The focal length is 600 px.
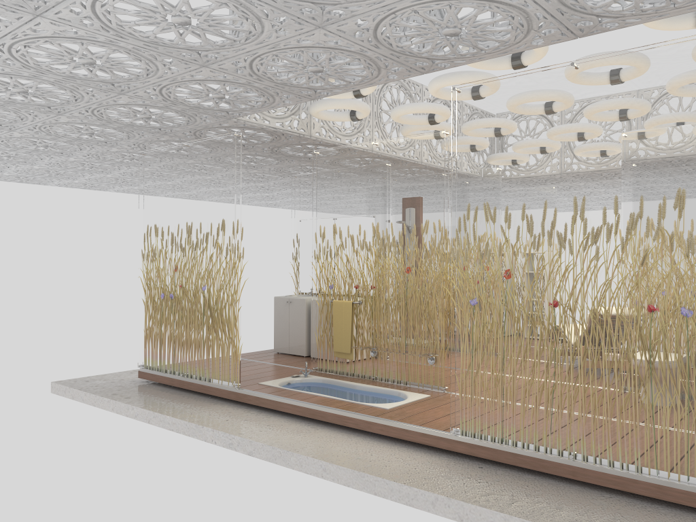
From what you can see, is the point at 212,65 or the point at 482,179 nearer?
the point at 482,179

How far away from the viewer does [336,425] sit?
17.7 ft

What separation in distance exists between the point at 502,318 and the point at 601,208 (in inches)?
39.2

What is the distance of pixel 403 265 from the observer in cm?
629

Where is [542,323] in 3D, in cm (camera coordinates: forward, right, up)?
(405, 130, -42)

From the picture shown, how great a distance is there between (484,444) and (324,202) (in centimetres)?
356

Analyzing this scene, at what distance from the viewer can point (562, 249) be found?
3963 millimetres

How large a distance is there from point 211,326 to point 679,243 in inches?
176

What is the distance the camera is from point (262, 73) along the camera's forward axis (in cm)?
482

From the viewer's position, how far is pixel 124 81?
503cm

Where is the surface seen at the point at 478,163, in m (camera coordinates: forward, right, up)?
(4.36, 0.95, 0.70)

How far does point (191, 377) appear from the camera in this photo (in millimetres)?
6566

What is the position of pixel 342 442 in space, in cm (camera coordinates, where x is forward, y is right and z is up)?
(485, -4, -146)

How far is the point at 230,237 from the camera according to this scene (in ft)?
20.2

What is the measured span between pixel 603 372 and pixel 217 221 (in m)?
4.03

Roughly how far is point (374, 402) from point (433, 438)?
1178mm

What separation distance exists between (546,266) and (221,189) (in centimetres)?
353

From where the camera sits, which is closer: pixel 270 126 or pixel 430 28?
pixel 430 28

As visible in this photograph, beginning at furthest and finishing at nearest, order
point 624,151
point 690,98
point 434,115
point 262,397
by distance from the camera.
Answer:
point 434,115 > point 262,397 > point 624,151 > point 690,98

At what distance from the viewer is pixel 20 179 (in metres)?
11.1

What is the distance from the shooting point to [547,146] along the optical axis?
4.03 meters

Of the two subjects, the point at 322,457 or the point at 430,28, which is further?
the point at 322,457

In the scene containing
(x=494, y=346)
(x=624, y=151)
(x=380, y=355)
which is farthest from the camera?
(x=380, y=355)
